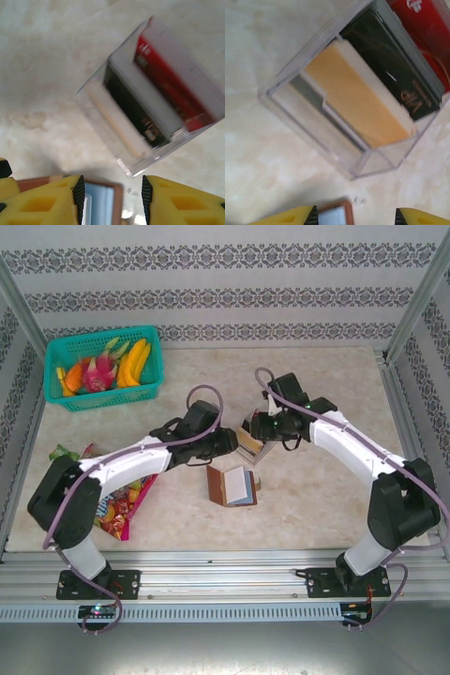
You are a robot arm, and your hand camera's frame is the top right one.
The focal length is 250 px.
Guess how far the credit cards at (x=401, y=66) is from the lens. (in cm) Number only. 17.3
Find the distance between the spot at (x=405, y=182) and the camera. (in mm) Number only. 253
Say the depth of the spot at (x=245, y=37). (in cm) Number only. 18.4
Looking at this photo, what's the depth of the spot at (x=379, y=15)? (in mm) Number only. 158
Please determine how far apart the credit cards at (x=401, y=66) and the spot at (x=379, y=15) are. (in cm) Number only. 3.7
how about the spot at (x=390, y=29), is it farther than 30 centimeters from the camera nope
